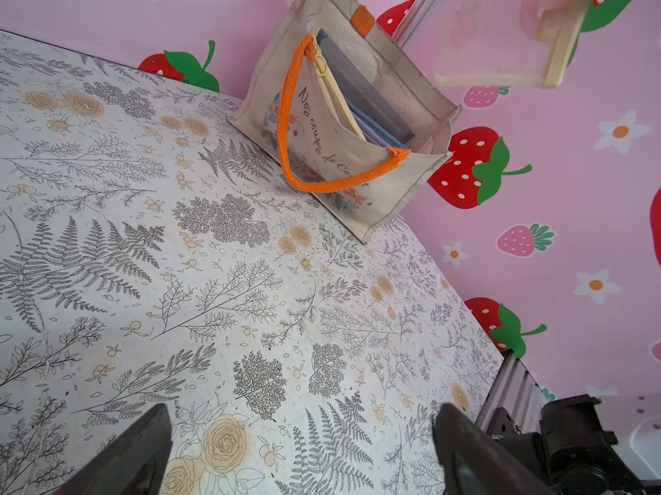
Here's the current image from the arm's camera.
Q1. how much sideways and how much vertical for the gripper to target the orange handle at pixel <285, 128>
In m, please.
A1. 0.032 meters to the left; 0.062 meters up.

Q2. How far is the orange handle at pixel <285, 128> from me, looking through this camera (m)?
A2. Around 0.397 meters.

